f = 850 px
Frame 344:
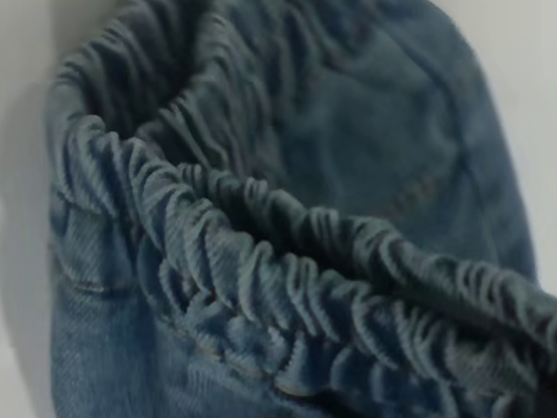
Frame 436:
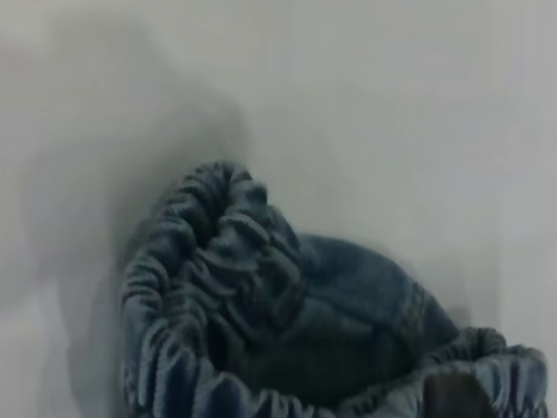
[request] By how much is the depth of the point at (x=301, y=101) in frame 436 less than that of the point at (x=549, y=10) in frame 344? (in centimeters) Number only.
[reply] 10.4
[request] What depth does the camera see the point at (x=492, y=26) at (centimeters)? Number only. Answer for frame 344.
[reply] 33.9
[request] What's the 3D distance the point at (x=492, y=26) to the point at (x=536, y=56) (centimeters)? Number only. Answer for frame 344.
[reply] 3.6
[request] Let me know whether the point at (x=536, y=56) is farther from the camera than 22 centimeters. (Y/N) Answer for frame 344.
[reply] Y
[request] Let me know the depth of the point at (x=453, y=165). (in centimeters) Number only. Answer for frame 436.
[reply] 30.4
